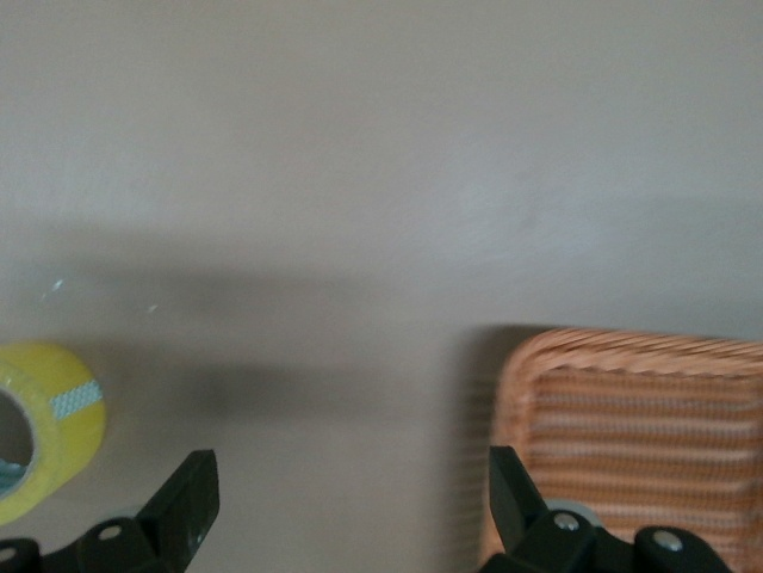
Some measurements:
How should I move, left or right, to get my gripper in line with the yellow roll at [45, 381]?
left
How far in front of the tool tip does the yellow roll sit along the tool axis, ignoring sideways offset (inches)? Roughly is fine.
About 5 inches.
